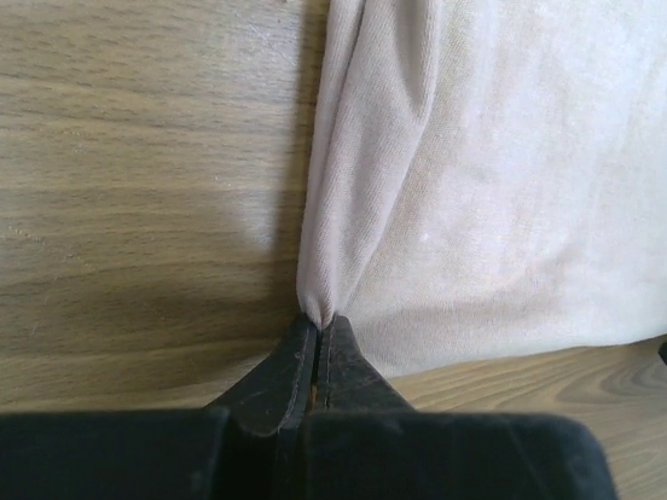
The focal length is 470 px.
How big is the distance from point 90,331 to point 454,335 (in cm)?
12.2

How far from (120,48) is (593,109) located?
0.525ft

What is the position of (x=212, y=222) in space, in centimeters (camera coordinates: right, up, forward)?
(-3.2, 0.7, 12.7)

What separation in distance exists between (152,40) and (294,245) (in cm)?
6.3

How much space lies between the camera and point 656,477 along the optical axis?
335 millimetres

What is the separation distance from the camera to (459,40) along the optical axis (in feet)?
0.452

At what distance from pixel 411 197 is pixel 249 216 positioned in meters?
0.052

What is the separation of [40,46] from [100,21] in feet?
0.043

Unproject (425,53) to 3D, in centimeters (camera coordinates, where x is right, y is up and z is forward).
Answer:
(2.5, 5.4, 13.1)

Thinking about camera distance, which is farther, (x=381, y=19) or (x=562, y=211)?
(x=562, y=211)

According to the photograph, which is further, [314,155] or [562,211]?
[562,211]

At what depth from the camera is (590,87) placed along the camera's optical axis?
171mm

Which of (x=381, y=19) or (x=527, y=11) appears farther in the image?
(x=527, y=11)

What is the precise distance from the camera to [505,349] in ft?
0.630

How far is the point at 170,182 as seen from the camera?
119 millimetres

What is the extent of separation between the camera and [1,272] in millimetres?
109

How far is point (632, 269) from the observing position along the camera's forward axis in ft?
0.711

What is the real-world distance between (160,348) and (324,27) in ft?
0.318

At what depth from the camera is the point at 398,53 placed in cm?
13.1

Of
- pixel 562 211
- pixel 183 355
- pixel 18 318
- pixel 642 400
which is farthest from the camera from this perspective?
pixel 642 400

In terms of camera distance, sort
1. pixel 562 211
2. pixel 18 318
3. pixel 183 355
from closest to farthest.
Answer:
pixel 18 318 < pixel 183 355 < pixel 562 211

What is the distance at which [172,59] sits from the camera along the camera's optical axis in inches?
4.36

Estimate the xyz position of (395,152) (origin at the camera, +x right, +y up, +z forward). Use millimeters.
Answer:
(18, 28, 137)
